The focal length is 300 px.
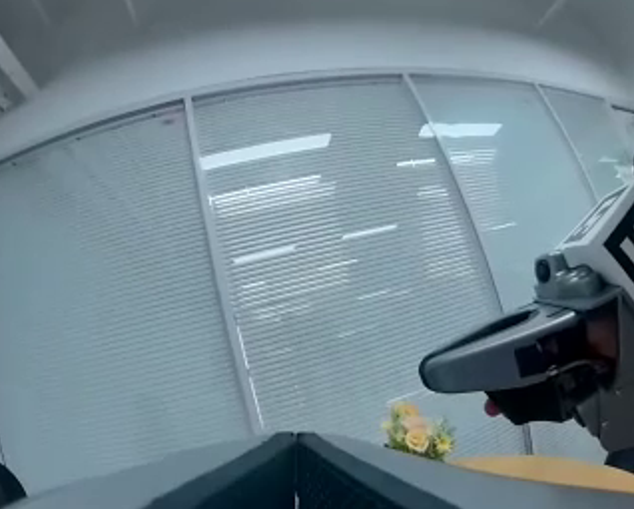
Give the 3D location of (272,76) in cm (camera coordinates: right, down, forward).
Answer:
(-19.1, -81.0, 127.7)

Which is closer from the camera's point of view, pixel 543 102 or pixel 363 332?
pixel 363 332

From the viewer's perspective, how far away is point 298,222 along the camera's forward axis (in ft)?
3.710

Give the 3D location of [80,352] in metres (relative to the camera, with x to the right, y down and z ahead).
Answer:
(-0.851, 0.336, 0.864)

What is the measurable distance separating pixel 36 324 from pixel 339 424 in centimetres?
120.5

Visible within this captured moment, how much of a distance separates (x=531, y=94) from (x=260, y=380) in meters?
2.241

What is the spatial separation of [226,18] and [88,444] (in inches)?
80.93

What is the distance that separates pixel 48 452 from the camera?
726mm

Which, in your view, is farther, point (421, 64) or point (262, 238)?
point (421, 64)

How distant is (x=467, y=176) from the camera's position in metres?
1.321

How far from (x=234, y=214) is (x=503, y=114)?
5.065 ft

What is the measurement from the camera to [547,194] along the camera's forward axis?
140.7 cm

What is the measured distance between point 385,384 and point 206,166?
1.075 metres

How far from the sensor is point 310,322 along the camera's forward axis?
103.6 centimetres

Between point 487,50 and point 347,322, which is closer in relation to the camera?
point 347,322

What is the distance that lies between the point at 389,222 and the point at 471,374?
3.494 ft

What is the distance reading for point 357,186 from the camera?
3.987 feet

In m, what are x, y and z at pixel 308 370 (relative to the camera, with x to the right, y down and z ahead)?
(-0.028, 0.399, 0.988)

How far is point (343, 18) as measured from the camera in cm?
149.4

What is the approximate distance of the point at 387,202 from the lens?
1.218 meters

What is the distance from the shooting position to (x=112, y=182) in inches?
41.71

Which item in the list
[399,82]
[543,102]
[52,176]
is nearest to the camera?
[52,176]

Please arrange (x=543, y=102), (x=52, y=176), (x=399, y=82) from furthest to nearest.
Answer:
(x=543, y=102), (x=399, y=82), (x=52, y=176)
